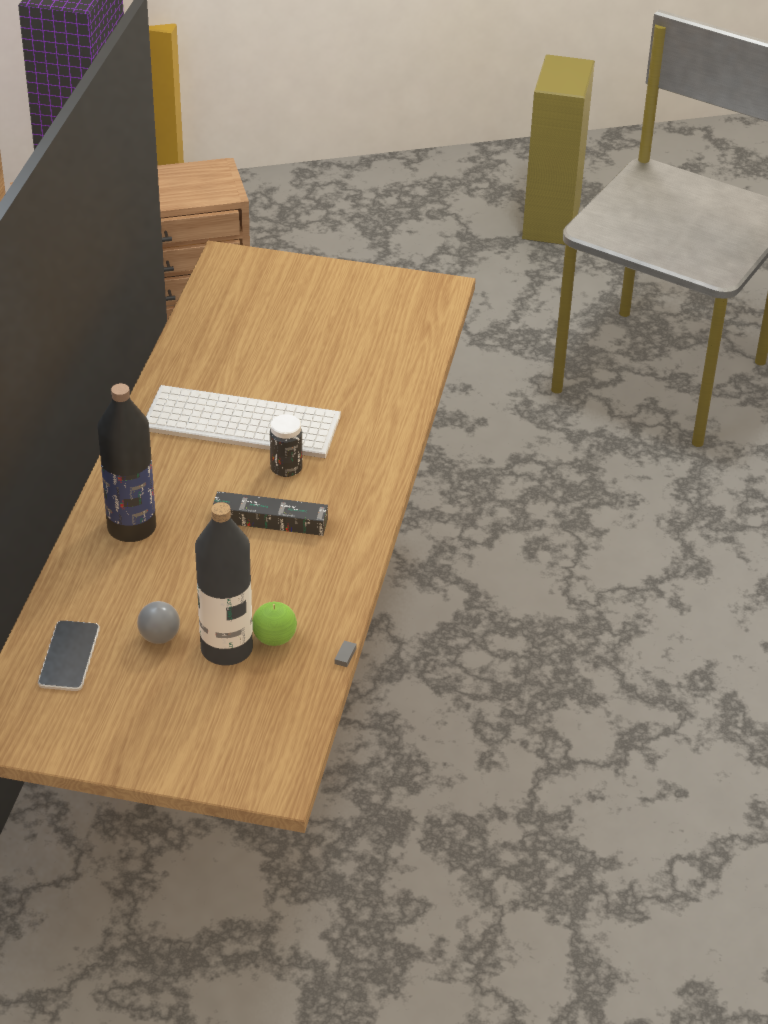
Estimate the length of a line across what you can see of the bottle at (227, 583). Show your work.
Real span: about 8.5 cm
Edge pixels: (197, 585), (250, 582)
Apparent span = sqrt((250 - 197)^2 + (585 - 582)^2) = 53 px
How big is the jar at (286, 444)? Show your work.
Real span: about 11.6 cm
Edge pixels: (286, 414), (286, 476)
Apparent span = 476 - 414 = 62 px
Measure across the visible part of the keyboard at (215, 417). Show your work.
Real span: about 35.7 cm
Edge pixels: (150, 407), (333, 435)
Apparent span = sqrt((333 - 150)^2 + (435 - 407)^2) = 185 px
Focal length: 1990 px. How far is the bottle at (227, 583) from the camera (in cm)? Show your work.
Distance = focal length * real span / apparent span = 1990 * 8.5 / 53 = 319.2 cm
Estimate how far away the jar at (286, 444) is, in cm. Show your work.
Distance = focal length * real span / apparent span = 1990 * 11.6 / 62 = 372.3 cm
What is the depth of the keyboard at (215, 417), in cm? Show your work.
Distance = focal length * real span / apparent span = 1990 * 35.7 / 185 = 384.0 cm
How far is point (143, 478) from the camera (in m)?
3.452
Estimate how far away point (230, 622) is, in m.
3.247
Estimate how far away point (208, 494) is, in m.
3.634
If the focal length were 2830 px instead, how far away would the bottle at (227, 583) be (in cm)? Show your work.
Distance = focal length * real span / apparent span = 2830 * 8.5 / 53 = 453.9 cm
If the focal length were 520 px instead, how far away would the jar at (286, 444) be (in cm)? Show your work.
Distance = focal length * real span / apparent span = 520 * 11.6 / 62 = 97.3 cm
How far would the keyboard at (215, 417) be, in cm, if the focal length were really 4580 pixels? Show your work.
Distance = focal length * real span / apparent span = 4580 * 35.7 / 185 = 883.8 cm
